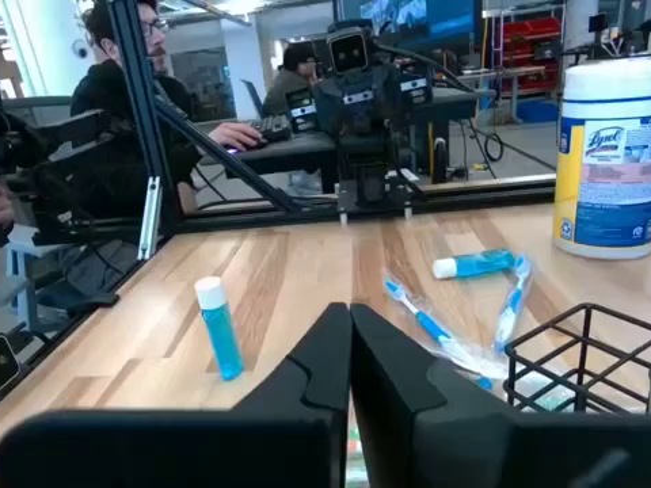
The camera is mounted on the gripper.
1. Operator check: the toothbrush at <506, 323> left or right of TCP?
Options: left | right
right
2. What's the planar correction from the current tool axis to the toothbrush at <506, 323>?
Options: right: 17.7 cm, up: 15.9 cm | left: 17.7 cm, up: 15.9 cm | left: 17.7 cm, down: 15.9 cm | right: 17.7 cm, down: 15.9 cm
right: 17.7 cm, down: 15.9 cm
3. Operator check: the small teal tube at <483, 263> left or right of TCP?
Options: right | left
right
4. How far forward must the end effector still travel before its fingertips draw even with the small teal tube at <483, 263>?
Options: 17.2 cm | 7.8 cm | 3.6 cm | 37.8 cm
37.8 cm
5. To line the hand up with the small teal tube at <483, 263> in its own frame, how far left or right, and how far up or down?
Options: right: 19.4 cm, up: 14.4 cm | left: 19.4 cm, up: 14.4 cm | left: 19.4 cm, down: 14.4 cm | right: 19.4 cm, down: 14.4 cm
right: 19.4 cm, down: 14.4 cm
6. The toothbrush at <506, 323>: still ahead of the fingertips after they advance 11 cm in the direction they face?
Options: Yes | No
Yes
